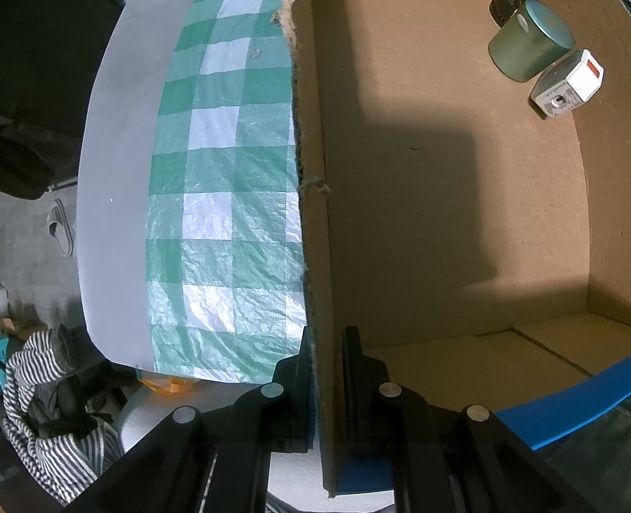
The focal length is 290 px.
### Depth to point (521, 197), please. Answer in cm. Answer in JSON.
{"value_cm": 15.8}

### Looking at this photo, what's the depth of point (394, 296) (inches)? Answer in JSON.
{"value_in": 6.5}

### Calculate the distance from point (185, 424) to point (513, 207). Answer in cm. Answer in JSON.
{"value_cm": 21.0}

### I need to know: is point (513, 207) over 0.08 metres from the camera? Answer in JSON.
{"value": true}

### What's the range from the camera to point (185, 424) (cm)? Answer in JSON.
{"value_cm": 6.0}

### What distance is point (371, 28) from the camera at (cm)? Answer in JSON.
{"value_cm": 15.5}

